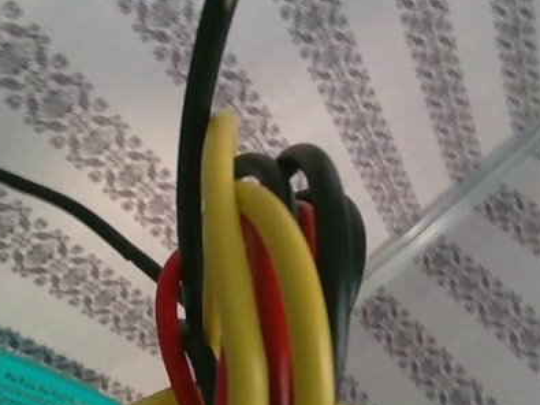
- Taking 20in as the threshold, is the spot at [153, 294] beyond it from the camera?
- Yes
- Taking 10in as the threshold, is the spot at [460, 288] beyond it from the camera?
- Yes
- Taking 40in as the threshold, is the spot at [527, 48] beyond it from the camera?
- No
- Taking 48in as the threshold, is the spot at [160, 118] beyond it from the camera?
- No
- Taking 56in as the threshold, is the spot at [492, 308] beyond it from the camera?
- No
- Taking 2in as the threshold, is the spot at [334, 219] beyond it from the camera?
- Yes
